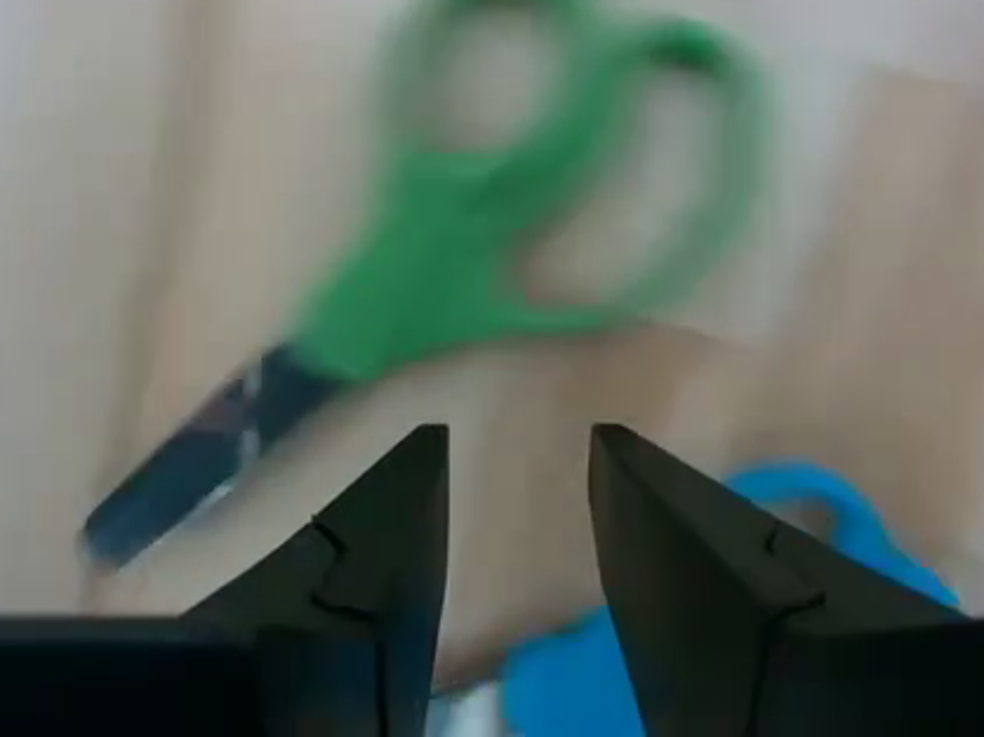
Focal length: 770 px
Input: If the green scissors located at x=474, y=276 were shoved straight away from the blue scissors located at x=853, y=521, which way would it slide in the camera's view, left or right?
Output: left
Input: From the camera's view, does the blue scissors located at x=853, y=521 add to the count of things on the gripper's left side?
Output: no
